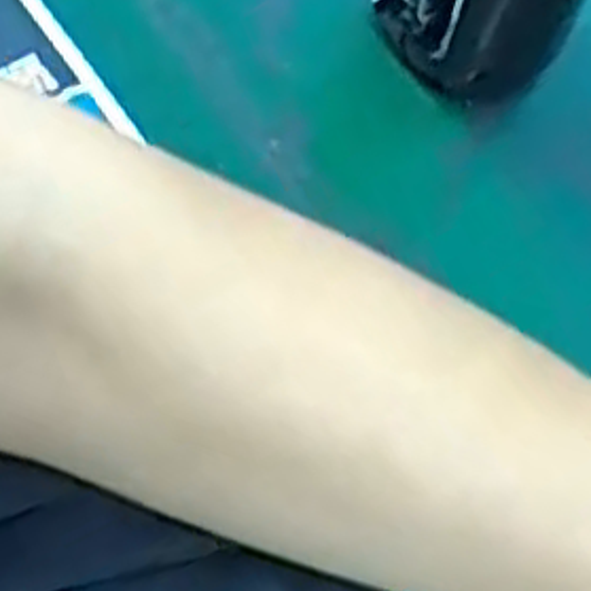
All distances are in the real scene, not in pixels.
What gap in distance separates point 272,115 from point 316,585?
179mm

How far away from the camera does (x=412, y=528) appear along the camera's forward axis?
27.9 centimetres

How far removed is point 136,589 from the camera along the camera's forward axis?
0.299 metres

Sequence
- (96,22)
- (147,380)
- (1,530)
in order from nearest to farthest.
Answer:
(147,380) → (1,530) → (96,22)

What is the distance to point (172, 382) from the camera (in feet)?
0.821

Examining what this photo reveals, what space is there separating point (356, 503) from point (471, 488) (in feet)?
0.073

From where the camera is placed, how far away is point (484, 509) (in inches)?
10.85

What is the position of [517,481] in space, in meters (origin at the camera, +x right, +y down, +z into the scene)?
(0.043, 0.036, 0.275)

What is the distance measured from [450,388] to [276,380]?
0.038m

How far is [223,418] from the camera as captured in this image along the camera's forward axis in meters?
0.256

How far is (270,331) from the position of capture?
0.829 ft

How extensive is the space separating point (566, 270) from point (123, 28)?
0.536ft

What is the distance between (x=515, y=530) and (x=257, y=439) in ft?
0.191

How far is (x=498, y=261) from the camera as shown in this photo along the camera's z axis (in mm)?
445

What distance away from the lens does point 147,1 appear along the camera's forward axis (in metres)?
0.435

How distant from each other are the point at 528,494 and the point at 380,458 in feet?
0.107

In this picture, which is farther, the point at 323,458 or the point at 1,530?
the point at 1,530

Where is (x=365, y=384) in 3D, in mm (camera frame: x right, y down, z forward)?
(13, 17, 263)

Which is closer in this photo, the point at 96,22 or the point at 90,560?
the point at 90,560

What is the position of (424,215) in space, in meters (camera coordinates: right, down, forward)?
(0.041, -0.026, 0.443)

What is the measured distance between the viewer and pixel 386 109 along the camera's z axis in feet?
1.452

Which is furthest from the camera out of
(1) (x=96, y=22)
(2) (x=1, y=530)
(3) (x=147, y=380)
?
(1) (x=96, y=22)

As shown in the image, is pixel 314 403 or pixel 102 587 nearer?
pixel 314 403
